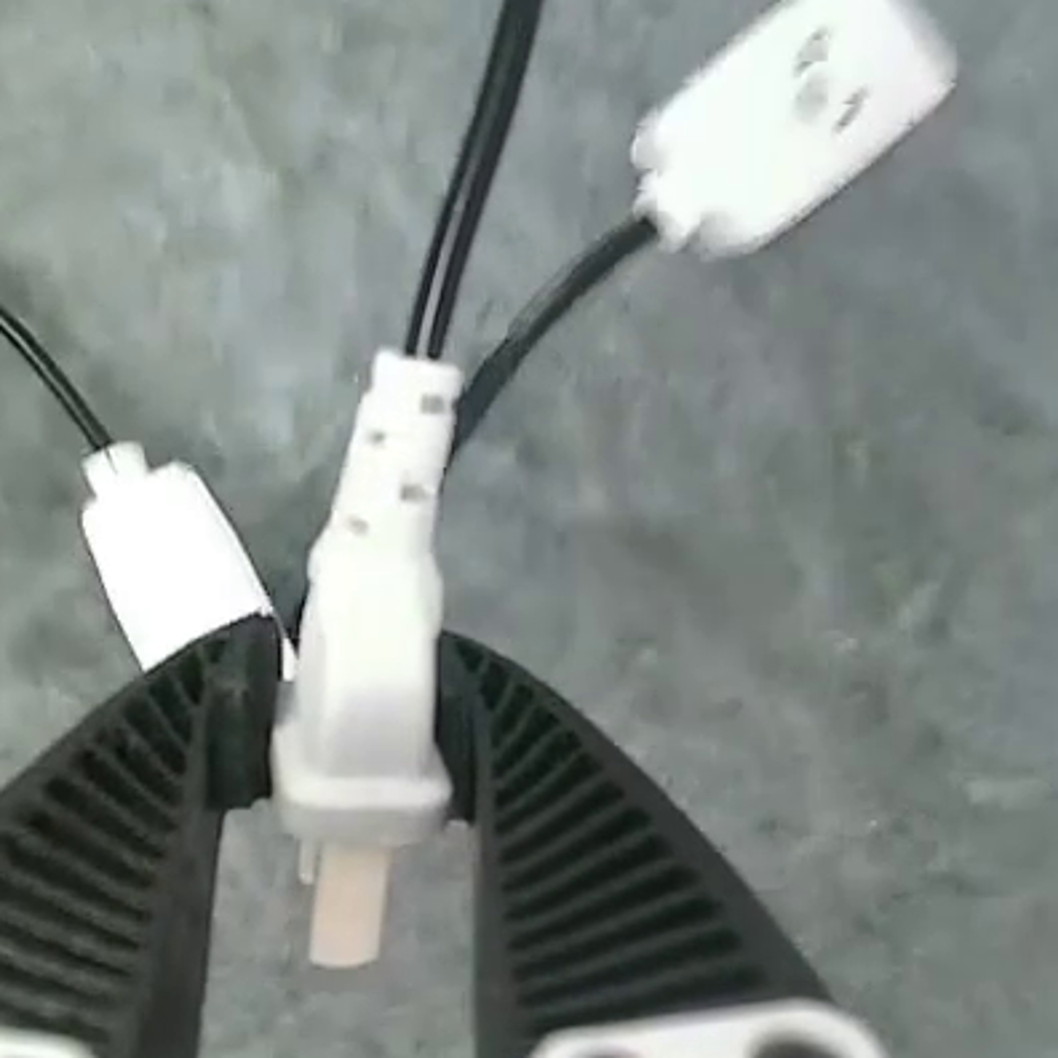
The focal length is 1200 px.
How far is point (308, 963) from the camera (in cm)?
20.7
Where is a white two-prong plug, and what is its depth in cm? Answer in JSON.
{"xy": [362, 631], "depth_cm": 11.4}
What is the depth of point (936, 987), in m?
0.227
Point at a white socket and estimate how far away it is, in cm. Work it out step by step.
Location: (789, 94)
Edge pixels: (727, 43), (844, 185)
Apparent size = √((844 - 727)² + (185 - 43)²) = 184 px
Physical size ≈ 3.2 cm
Distance from the camera = focal length × physical size / apparent size = 1200 × 3.2 / 184 = 20.9 cm
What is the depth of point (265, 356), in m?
0.209
